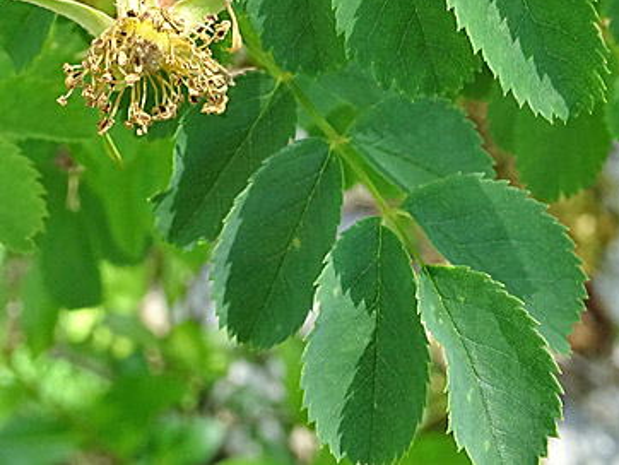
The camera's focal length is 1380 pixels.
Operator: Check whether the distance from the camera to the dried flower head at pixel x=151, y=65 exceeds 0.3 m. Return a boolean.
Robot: False
